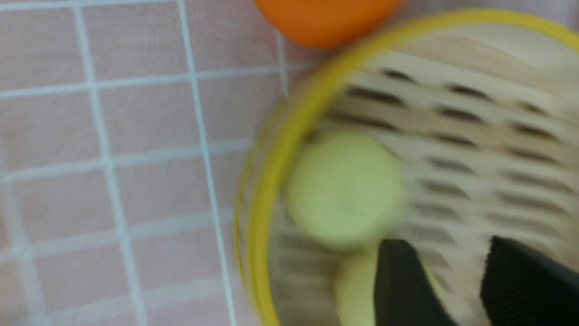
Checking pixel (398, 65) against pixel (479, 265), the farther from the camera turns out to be pixel (479, 265).
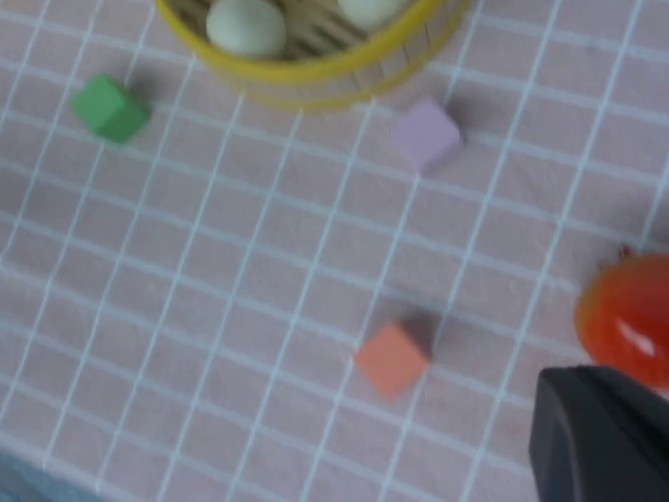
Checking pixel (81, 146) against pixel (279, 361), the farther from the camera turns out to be pixel (81, 146).
